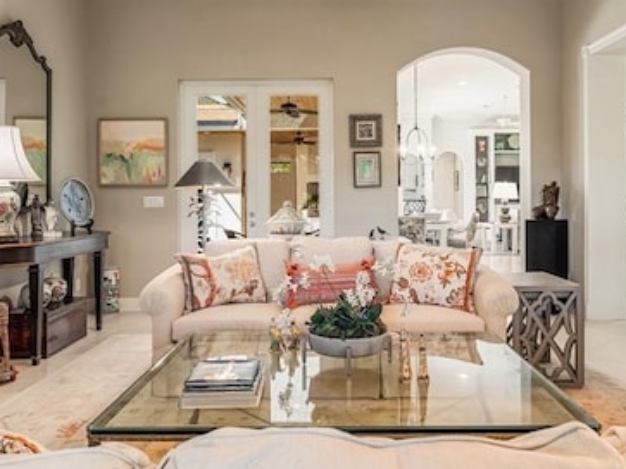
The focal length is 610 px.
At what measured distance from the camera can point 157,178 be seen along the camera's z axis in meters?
5.91

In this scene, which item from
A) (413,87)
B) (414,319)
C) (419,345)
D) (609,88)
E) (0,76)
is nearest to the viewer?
(419,345)

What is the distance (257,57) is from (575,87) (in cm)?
296

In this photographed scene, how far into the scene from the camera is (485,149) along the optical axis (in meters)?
13.0

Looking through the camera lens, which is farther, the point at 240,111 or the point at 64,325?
the point at 240,111

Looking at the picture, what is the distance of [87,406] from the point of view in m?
3.35

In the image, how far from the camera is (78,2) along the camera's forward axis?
562 centimetres

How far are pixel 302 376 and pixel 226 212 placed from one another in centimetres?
380

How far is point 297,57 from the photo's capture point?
5761 millimetres

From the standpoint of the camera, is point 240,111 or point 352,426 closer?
point 352,426

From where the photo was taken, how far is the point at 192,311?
11.7 ft

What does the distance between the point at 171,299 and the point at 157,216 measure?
2.69 meters

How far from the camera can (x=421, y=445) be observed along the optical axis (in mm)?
733

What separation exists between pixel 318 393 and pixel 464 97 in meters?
9.71

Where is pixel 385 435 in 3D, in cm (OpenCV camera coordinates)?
(21, 58, 183)

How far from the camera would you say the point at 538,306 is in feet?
11.4

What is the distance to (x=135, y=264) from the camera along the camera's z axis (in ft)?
19.6

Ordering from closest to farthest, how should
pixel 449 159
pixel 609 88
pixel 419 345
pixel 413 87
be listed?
pixel 419 345
pixel 609 88
pixel 413 87
pixel 449 159

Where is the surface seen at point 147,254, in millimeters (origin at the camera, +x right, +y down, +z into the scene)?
(-1590, 180, 5962)

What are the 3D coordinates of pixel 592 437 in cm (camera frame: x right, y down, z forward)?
(34, 24, 75)

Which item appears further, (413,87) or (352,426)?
(413,87)

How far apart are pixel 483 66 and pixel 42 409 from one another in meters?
7.12

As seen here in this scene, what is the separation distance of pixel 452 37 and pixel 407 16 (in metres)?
0.48
